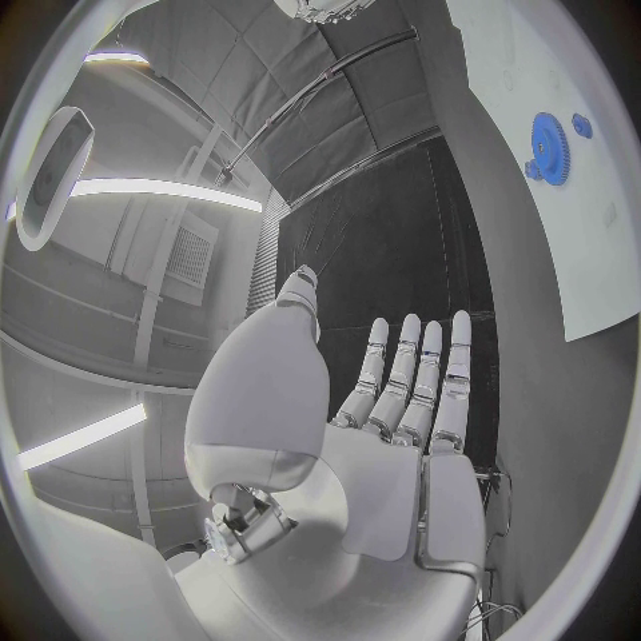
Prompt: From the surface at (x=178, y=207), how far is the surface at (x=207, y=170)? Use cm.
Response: The distance is about 63.0 cm.

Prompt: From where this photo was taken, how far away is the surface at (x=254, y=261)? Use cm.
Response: 186.7 cm.

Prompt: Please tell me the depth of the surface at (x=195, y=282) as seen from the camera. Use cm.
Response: Close to 181.4 cm.

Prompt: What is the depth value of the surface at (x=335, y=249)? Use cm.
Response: Roughly 108.2 cm from the viewpoint.

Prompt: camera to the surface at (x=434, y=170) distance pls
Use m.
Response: The depth is 0.688 m.

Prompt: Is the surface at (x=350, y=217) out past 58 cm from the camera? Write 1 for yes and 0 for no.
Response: 1

